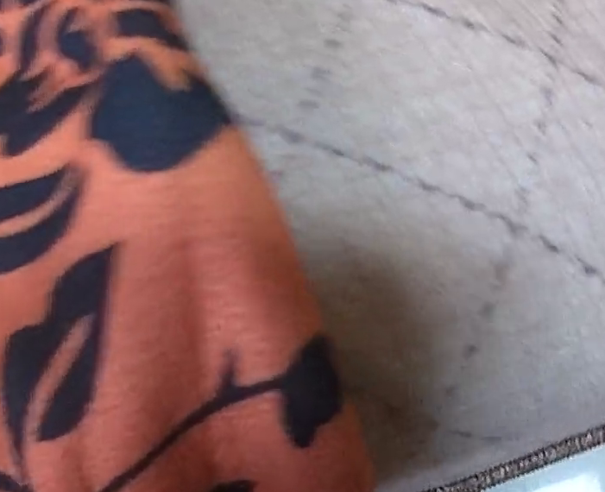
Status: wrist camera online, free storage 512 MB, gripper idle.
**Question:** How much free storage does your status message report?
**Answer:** 512 MB

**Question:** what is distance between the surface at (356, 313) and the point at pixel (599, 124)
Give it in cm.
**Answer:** A string stretched from the surface at (356, 313) to the point at pixel (599, 124) would measure 5.8 cm.

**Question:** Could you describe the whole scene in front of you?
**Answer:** Orange fabric printed with dark leaves and stems fills the left side of the view. To the right is a light greyish surface, like a rug, with thin dark lines crossing in a diamond-like pattern. A dark, bound edge runs along the bottom right, with a pale, smooth surface beyond it.

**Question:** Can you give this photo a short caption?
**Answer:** Orange fabric with a dark leafy print hangs beside a pale rug with dark lines.

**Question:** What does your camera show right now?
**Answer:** I see a close, slightly blurry view of orange cloth with dark plant shapes on it, next to a light grey rug-like surface crossed by dark lines.

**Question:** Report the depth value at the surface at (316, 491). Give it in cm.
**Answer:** The camera is separated from the surface at (316, 491) by 7.7 cm.

